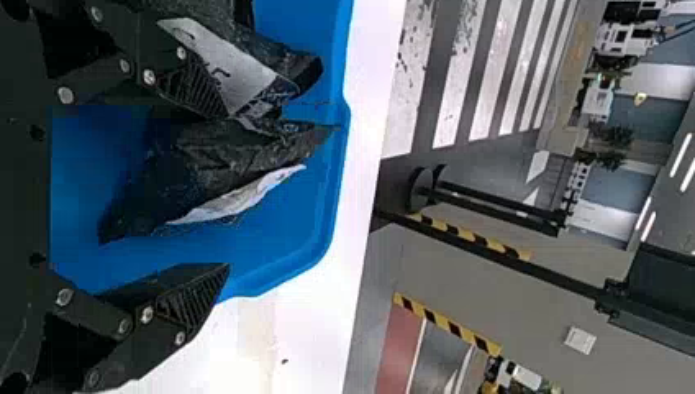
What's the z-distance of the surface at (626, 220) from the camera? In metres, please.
10.51 metres.
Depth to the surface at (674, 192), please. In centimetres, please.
834 centimetres.
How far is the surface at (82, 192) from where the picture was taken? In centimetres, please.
20 centimetres.
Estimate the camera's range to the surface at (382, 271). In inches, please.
94 inches.
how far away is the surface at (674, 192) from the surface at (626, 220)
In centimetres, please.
240 centimetres.
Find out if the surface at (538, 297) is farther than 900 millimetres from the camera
Yep.
